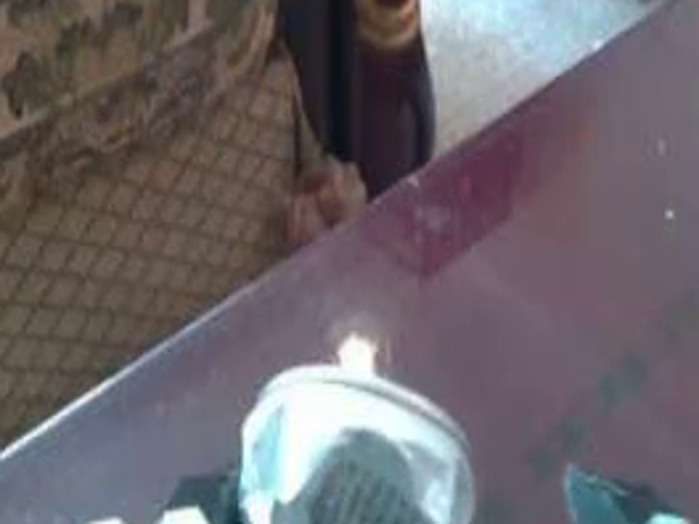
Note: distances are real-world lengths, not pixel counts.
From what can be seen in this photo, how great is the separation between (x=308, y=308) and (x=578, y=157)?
0.402 ft

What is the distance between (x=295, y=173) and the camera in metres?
0.909

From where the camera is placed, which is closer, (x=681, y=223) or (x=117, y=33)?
(x=681, y=223)

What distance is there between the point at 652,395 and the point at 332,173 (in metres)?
0.666

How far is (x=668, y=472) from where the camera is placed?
0.244 meters

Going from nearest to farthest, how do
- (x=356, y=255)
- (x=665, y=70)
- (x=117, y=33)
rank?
(x=356, y=255), (x=665, y=70), (x=117, y=33)

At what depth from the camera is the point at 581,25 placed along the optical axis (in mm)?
1389

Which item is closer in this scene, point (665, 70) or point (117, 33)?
point (665, 70)

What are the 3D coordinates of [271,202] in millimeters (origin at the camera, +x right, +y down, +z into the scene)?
(-81, -48, 901)

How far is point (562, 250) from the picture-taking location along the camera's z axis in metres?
0.299

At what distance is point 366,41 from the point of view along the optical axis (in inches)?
34.72

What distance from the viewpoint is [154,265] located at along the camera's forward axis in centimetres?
82.4

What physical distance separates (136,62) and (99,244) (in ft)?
0.534

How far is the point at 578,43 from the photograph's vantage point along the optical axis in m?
1.360

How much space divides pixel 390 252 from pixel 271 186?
1.992 ft

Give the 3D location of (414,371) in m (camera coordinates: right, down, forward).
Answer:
(0.020, 0.024, 0.262)

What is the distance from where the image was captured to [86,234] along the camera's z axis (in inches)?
29.38
